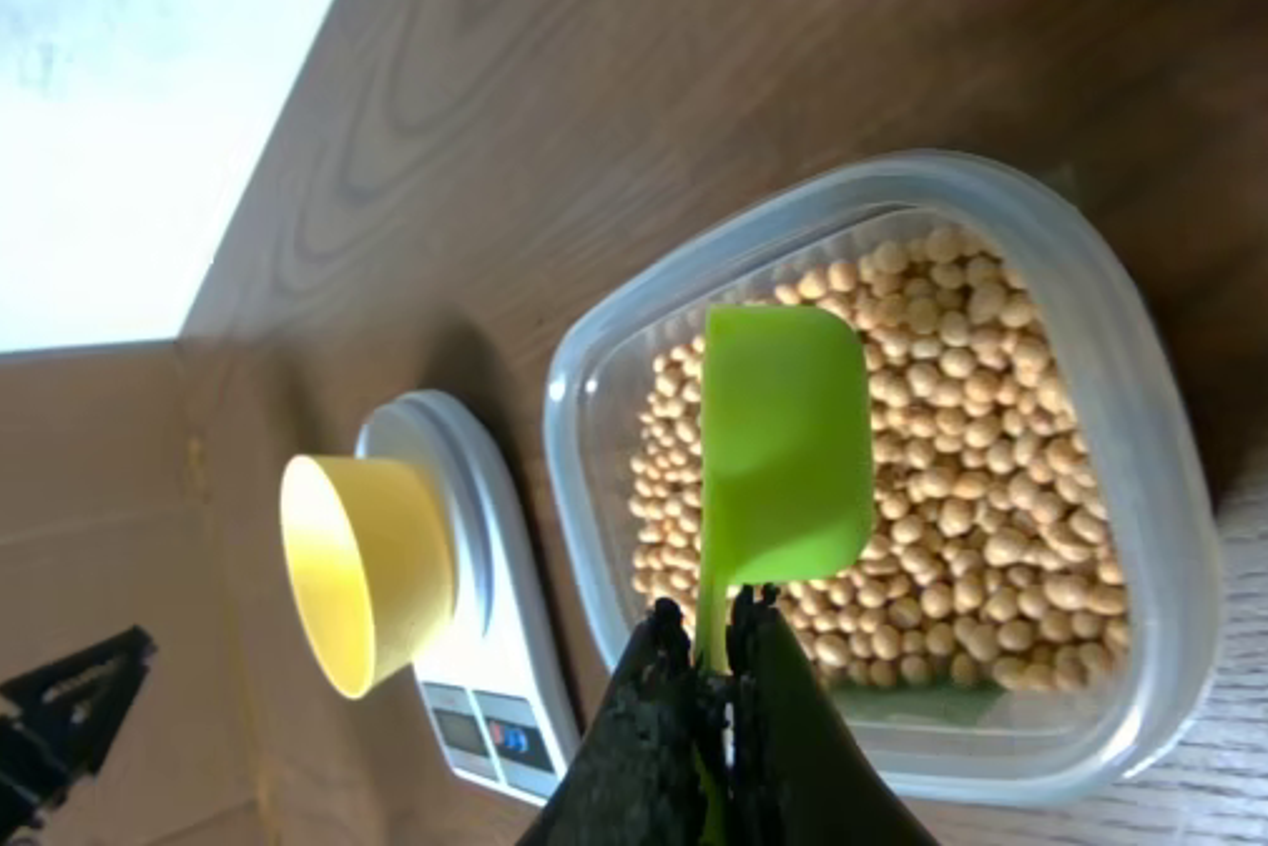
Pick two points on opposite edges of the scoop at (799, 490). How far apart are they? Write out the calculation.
Actual span ≈ 2.4 cm
Edges: (704, 488), (873, 492)
Apparent span = √((873 − 704)² + (492 − 488)²) = 169 px
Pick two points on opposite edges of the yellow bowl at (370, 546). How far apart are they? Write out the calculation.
Actual span ≈ 10.6 cm
Edges: (367, 460), (367, 691)
Apparent span = 691 − 460 = 231 px
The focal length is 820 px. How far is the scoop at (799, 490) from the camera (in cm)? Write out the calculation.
Depth = focal length × actual span / apparent span = 820 × 2.4 / 169 = 11.6 cm
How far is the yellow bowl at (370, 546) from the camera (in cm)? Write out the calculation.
Depth = focal length × actual span / apparent span = 820 × 10.6 / 231 = 37.6 cm
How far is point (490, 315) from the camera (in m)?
0.405
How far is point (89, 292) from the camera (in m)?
0.863
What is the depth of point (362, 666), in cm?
40.0
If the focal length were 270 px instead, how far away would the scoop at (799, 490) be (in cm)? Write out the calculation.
Depth = focal length × actual span / apparent span = 270 × 2.4 / 169 = 3.8 cm
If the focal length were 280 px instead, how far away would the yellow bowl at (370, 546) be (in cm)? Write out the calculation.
Depth = focal length × actual span / apparent span = 280 × 10.6 / 231 = 12.8 cm
